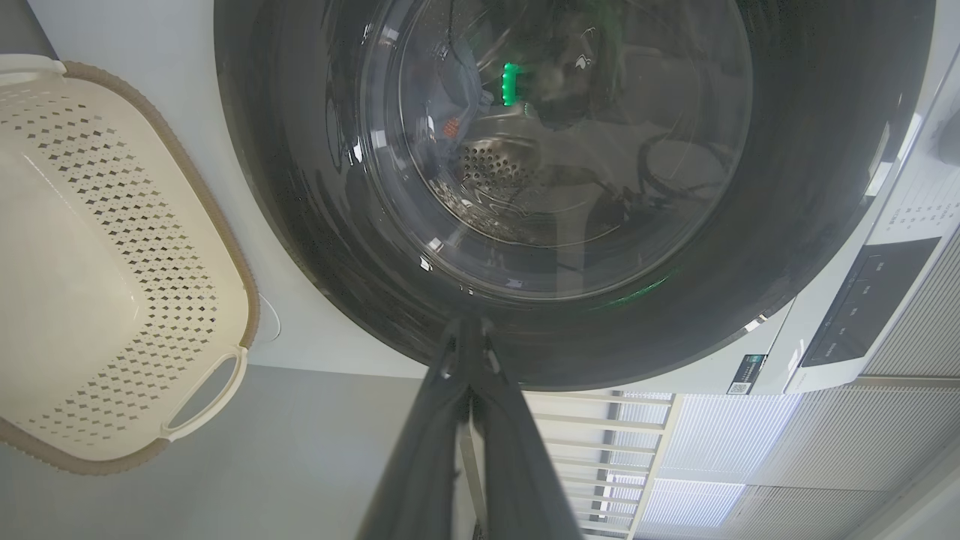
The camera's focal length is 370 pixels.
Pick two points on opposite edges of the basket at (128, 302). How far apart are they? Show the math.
Actual size ≈ 30.7 cm
Endpoints: (128, 85), (128, 468)
Size in the image = 468 − 85 = 383 px
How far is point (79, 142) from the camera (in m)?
0.304
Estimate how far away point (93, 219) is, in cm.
35.7
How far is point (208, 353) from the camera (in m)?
0.384
